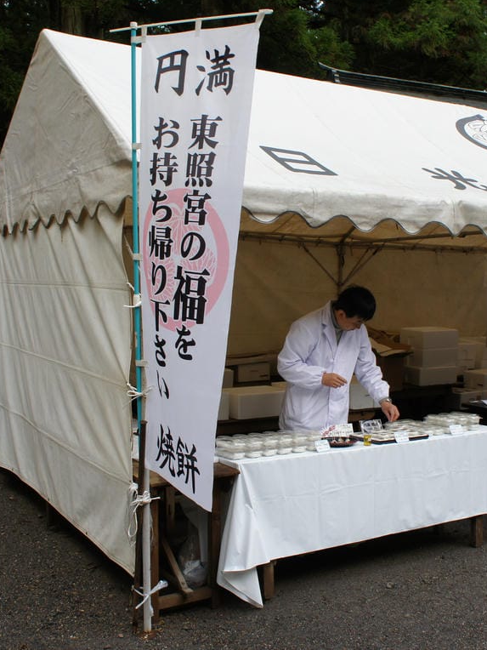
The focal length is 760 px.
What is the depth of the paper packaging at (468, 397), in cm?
695.8
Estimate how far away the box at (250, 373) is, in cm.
595.1
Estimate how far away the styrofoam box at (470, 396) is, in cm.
695.8
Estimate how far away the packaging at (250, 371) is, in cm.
595.1
